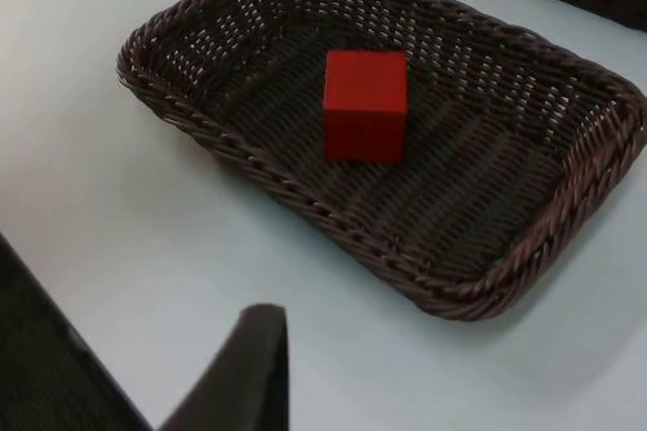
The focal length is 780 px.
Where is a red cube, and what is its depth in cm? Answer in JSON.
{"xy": [364, 101], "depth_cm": 46.5}
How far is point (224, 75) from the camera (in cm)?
55.1
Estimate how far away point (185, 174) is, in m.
0.512
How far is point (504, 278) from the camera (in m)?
0.381
